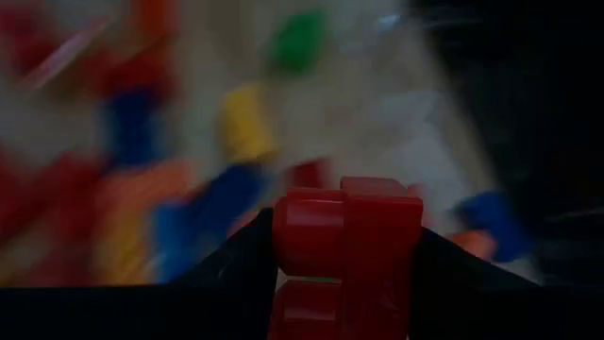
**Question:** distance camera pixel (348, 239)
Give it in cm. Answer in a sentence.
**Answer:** In this image, the depth of pixel (348, 239) is roughly 8.2 centimetres.

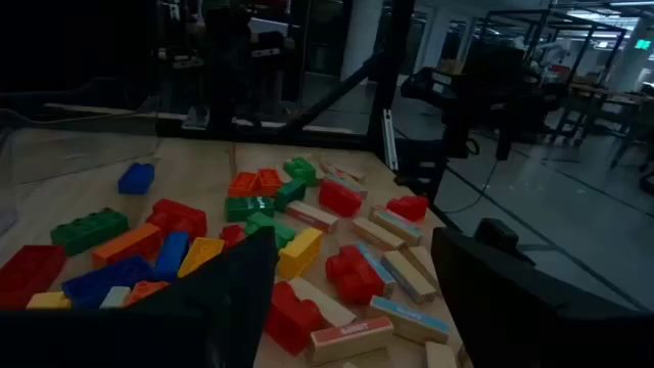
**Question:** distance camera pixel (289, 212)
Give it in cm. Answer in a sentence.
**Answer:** In this image, the depth of pixel (289, 212) is roughly 49.2 centimetres.

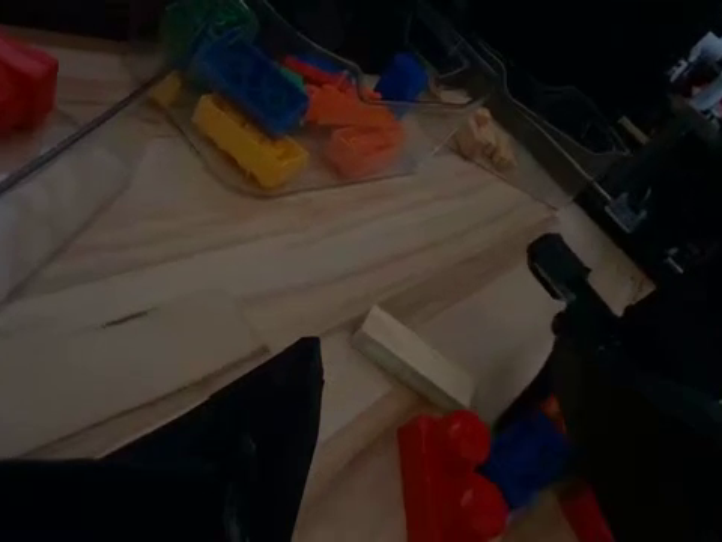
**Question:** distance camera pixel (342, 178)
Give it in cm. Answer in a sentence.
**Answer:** In this image, the depth of pixel (342, 178) is roughly 38.3 centimetres.

